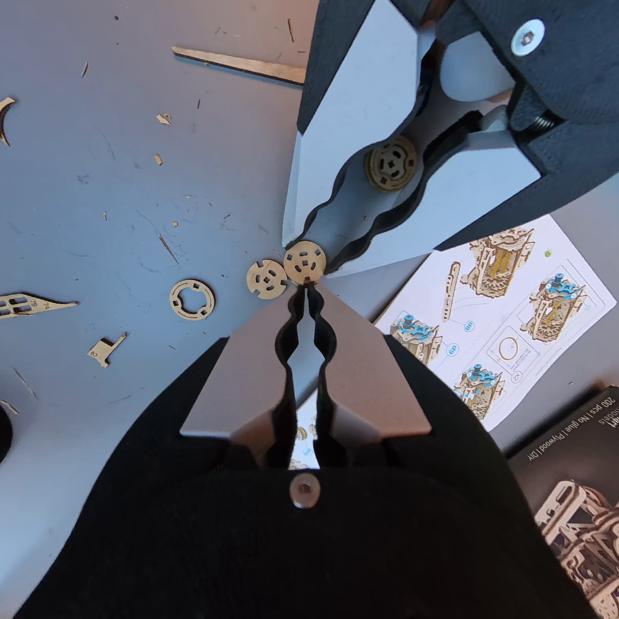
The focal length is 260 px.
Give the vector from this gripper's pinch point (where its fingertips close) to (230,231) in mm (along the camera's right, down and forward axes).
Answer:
(-44, -31, -4)

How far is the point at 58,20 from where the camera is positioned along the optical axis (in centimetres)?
11.3

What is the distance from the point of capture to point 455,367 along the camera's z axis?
0.19m

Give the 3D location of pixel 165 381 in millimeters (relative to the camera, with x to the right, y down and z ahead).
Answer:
(-96, 48, 174)

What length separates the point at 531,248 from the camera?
0.17 metres

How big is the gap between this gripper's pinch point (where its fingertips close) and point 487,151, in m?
0.10

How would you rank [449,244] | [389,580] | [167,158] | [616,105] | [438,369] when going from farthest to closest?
[438,369] → [167,158] → [449,244] → [616,105] → [389,580]

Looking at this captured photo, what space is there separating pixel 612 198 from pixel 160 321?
296mm

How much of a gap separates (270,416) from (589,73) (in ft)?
0.37

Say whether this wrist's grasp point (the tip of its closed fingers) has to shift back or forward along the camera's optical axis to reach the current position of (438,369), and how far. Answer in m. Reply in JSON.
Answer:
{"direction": "forward", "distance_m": 0.035}

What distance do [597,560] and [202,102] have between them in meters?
0.35

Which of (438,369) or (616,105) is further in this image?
(438,369)

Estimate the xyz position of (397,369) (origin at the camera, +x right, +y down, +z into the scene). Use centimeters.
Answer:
(2.8, 1.9, 8.2)

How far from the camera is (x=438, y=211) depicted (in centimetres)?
9.8

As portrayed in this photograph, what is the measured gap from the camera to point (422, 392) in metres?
0.07

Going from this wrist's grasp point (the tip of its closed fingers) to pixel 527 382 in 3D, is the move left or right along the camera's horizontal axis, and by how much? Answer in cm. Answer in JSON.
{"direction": "right", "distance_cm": 17.2}

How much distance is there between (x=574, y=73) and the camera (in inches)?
2.41

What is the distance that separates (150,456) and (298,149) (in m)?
0.11

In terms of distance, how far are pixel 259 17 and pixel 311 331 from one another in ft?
0.53

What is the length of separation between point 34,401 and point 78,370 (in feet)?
0.12

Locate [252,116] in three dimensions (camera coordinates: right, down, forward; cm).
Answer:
(-2.9, -9.8, 13.2)

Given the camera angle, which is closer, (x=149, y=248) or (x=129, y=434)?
(x=129, y=434)

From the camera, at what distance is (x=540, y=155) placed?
0.252ft

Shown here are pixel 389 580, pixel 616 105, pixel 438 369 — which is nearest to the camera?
pixel 389 580

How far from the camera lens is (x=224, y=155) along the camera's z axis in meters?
0.14

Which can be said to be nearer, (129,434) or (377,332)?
(129,434)

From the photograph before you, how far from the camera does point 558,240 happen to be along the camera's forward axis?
171mm
